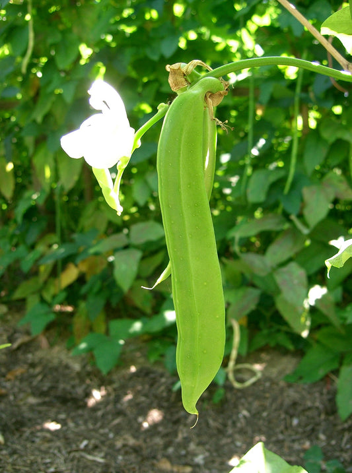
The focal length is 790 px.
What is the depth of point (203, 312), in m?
0.323
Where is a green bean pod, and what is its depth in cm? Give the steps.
Position in the image: (191, 241)
Endpoints: (183, 93), (197, 412)
Size in the image = sqrt((197 - 183)^2 + (412 - 93)^2) = 319 px
Real size: about 13.0 cm
Distance from the camera = focal length * real size / size in the image = 790 * 13.0 / 319 = 32.2 cm
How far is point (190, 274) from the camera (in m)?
0.319
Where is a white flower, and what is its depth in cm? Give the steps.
Position in the image: (102, 130)
Endpoints: (92, 167), (112, 87)
Size in the image = sqrt((112 - 92)^2 + (167 - 87)^2) = 82 px
Real size: about 3.2 cm
Distance from the camera = focal length * real size / size in the image = 790 * 3.2 / 82 = 30.8 cm
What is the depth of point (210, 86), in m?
0.322
